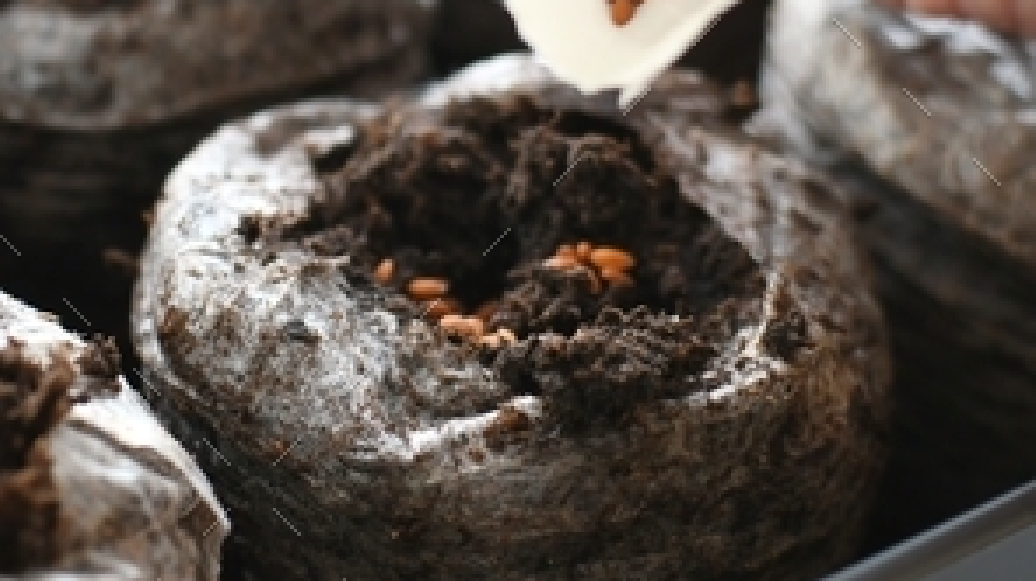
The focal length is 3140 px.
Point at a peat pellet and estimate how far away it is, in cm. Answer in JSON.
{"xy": [498, 400], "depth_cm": 15.3}
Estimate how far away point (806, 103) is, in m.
0.183
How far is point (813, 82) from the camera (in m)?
0.182
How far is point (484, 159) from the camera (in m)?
0.165
